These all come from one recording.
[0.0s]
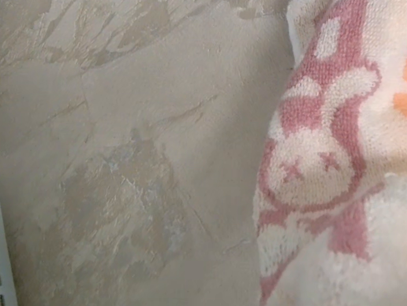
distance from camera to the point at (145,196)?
About 25 cm.
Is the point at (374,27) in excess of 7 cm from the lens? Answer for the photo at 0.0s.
yes
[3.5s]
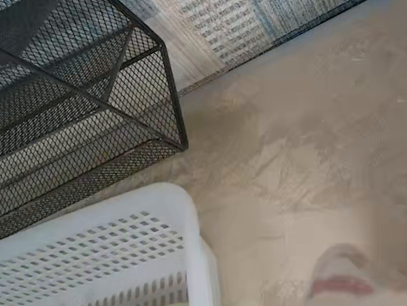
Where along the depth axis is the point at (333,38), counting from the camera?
Around 42 cm.
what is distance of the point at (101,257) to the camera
It's 42 cm away.
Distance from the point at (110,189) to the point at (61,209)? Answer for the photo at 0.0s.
They're about 4 cm apart.
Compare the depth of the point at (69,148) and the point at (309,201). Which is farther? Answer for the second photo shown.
Farther: the point at (69,148)
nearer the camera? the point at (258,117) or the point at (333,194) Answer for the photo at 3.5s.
It looks like the point at (333,194) is nearer.
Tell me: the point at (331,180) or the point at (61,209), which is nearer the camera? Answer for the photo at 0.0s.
Pretty sure it's the point at (331,180).
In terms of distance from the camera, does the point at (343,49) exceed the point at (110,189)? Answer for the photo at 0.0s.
no
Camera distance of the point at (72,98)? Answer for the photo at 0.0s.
Close to 29 cm.
